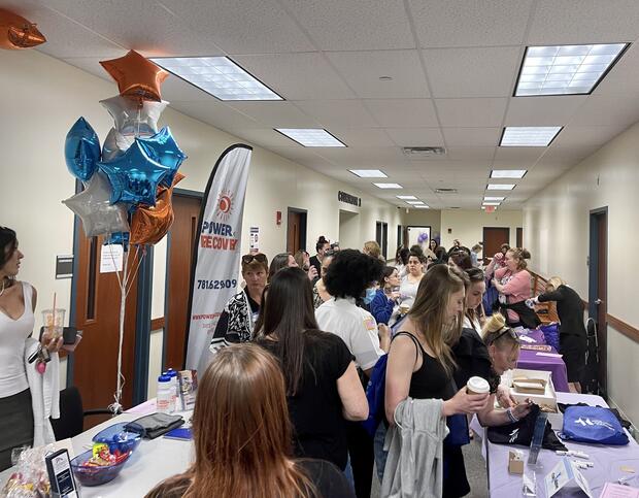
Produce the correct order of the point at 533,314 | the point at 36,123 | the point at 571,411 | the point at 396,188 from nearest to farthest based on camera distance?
the point at 571,411 < the point at 36,123 < the point at 533,314 < the point at 396,188

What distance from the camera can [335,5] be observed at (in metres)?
2.50

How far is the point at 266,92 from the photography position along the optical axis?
416 centimetres

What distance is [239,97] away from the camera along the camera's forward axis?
14.2 feet

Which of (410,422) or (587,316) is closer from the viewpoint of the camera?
(410,422)

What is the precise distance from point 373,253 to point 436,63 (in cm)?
284

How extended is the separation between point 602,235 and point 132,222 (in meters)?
5.69

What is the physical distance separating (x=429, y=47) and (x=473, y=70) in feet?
1.79

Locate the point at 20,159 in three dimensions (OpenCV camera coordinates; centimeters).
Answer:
(-185, -55, 313)

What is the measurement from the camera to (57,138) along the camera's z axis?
341 cm

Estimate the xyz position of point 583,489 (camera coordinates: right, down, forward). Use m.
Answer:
(0.99, 0.90, 1.90)

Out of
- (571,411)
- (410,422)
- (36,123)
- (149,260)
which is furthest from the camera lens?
(149,260)

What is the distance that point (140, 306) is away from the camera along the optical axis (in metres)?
4.41

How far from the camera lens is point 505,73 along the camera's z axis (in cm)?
345

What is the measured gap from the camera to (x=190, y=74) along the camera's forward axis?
3.73 meters

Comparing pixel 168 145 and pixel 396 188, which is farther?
pixel 396 188

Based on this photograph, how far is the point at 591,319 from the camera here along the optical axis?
5809 mm

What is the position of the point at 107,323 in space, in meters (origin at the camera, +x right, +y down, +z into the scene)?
(-1.68, 0.59, 4.04)

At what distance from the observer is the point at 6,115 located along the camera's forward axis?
3.01m

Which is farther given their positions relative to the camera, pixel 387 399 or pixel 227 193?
pixel 227 193

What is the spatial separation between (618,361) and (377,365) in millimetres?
4155

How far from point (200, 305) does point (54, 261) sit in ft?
3.46

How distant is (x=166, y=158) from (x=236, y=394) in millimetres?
2220
